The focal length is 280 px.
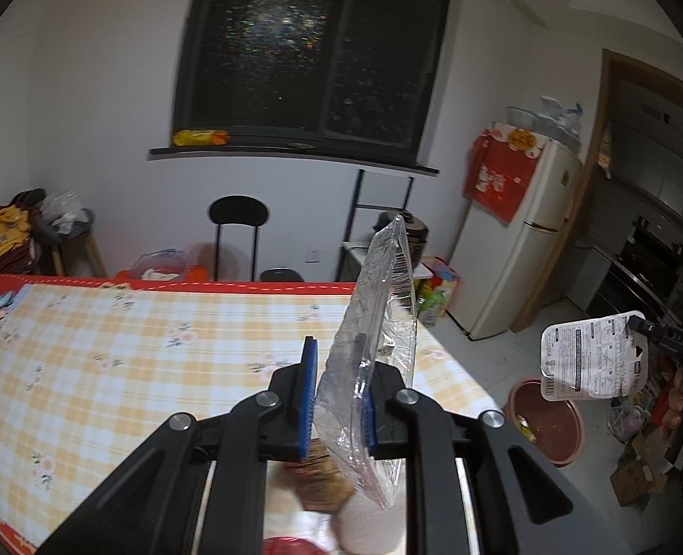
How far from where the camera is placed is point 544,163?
3.649ft

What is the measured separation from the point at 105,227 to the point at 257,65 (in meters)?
1.075

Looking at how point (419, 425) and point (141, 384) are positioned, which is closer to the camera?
point (419, 425)

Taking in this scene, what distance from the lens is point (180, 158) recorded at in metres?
1.024

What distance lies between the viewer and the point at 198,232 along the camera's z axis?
125.8 cm

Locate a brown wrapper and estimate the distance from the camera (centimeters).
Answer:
(321, 476), 26.5 centimeters

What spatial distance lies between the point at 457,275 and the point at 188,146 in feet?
5.785

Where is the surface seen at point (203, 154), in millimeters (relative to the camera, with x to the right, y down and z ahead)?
(-610, -550, 1064)

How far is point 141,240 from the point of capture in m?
1.132

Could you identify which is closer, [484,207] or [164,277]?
[164,277]

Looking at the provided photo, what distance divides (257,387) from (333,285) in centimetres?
33.8

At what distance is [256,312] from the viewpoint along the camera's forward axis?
557 mm

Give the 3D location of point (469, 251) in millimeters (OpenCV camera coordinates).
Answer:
(839, -171, 1715)

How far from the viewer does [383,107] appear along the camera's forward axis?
1401 mm

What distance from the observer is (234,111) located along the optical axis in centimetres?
110.3

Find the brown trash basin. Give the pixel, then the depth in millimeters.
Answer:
[549, 427], 516 millimeters

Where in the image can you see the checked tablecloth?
[151, 348]

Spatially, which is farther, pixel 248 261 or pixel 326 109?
pixel 248 261

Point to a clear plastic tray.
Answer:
(376, 339)

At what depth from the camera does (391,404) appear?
7.6cm

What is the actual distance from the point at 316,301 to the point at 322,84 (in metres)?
1.176

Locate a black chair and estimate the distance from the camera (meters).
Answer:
[239, 210], 1.012 meters
